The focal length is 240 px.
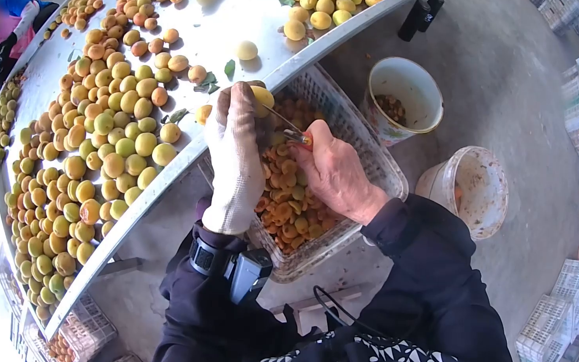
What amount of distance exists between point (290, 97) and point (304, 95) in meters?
0.063

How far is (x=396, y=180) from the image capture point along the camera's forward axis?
50.6 centimetres

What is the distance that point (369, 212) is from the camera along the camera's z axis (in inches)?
11.17

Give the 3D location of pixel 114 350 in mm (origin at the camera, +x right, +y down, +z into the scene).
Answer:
(-820, 802, 708)

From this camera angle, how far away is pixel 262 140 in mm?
261

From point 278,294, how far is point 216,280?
535 mm

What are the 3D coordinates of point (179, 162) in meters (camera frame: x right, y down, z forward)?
(-0.155, -0.028, 0.320)

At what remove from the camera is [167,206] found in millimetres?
723

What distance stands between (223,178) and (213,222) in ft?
0.159

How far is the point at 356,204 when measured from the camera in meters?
0.284

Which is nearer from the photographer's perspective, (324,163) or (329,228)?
(324,163)

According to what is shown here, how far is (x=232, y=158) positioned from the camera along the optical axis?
0.737 ft

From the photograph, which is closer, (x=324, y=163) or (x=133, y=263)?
(x=324, y=163)

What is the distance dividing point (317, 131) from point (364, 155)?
34.0 centimetres

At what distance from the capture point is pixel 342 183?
10.93 inches

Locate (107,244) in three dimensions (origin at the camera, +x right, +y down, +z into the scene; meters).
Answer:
(-0.300, 0.103, 0.310)

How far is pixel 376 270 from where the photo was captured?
73.3 centimetres

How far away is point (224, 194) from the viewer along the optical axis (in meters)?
0.235

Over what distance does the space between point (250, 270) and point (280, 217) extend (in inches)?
16.88

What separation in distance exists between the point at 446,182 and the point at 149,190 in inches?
25.65
